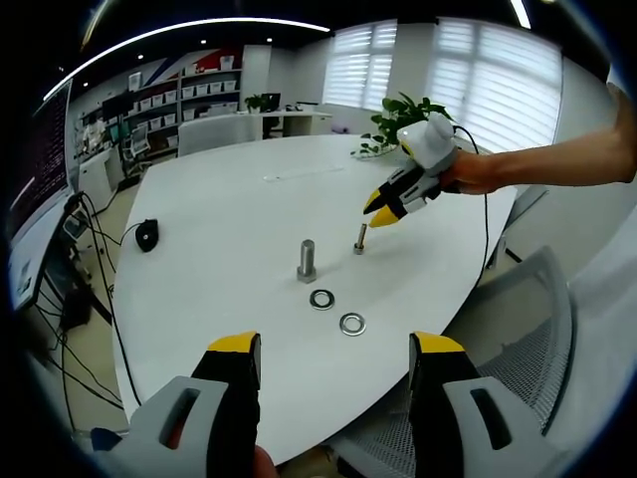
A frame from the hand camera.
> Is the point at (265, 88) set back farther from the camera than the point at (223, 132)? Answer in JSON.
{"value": true}
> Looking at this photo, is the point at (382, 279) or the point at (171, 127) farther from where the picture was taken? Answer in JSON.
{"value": "point at (171, 127)"}
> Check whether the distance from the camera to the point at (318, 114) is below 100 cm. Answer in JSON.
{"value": false}
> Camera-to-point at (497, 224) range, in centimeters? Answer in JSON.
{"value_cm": 58.7}
